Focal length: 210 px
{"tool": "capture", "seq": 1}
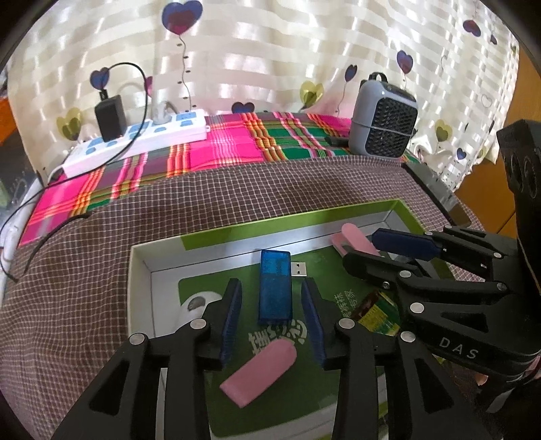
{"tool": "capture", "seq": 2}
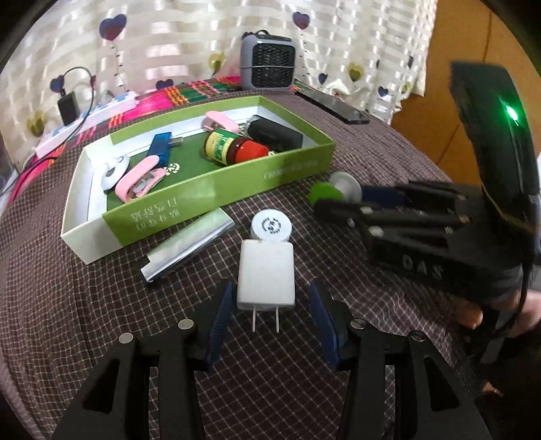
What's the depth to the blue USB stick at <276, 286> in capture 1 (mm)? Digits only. 133
